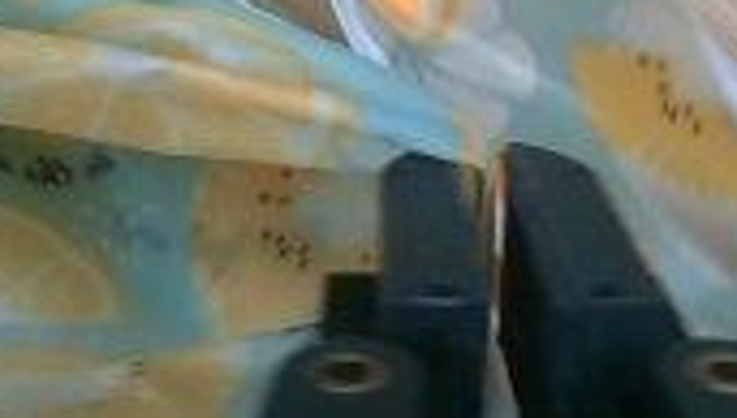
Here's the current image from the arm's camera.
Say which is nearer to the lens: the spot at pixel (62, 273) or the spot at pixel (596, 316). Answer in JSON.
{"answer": "spot at pixel (596, 316)"}

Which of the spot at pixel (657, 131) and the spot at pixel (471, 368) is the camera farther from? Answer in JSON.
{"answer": "spot at pixel (657, 131)"}

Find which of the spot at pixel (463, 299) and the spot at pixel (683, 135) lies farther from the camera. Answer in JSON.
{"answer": "spot at pixel (683, 135)"}

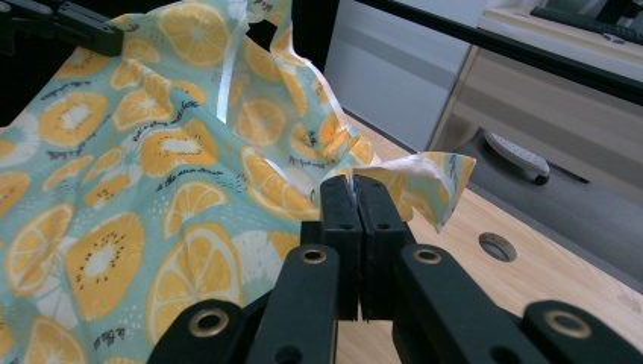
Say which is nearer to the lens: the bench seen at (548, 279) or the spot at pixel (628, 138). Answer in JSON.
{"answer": "bench seen at (548, 279)"}

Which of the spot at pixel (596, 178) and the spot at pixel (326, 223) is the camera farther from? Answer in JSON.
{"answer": "spot at pixel (596, 178)"}

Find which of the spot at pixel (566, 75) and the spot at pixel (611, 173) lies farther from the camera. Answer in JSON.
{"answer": "spot at pixel (611, 173)"}

